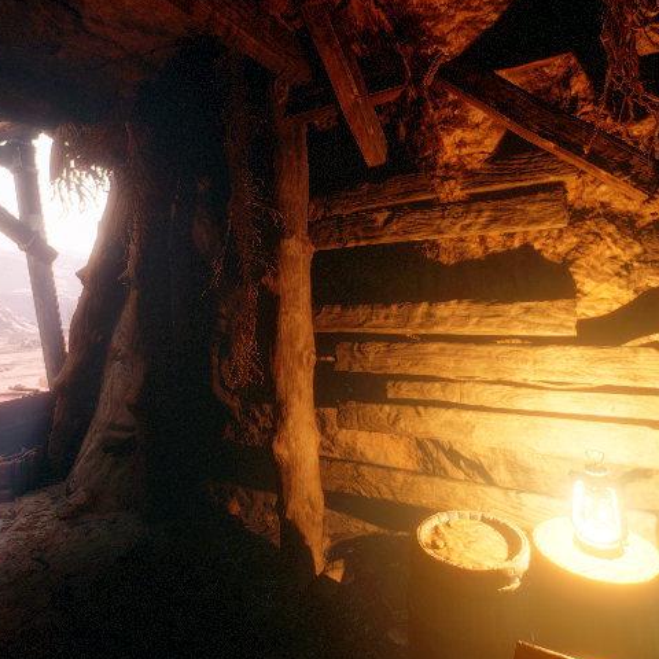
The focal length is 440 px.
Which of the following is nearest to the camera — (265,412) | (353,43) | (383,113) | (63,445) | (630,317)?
(630,317)

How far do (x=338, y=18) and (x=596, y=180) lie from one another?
1924 millimetres

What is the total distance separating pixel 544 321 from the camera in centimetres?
282

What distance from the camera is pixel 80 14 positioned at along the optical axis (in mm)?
2926

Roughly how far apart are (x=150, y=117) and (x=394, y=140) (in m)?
2.31

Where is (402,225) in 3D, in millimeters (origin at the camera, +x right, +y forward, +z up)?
(569, 3280, 799)

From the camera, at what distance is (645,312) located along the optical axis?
9.01 ft

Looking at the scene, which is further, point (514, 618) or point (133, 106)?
point (133, 106)

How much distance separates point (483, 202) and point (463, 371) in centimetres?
121

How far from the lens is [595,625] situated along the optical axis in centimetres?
202

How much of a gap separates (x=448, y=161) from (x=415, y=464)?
2701 millimetres

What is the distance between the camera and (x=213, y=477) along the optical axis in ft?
16.8

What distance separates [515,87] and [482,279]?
4.23 ft

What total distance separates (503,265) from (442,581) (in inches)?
79.9

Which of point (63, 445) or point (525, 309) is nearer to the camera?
point (525, 309)

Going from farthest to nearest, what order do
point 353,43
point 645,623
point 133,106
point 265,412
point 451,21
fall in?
point 265,412
point 133,106
point 353,43
point 451,21
point 645,623

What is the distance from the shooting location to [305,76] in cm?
323

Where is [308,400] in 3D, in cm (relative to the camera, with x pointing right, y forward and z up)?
(-16, 368, -57)

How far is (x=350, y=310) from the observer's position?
3.58 metres

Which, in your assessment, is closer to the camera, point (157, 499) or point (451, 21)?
point (451, 21)

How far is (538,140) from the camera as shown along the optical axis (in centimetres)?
238

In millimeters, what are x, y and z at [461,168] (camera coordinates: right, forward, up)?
(938, 2968, 1139)

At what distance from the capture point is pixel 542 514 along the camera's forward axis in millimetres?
2947
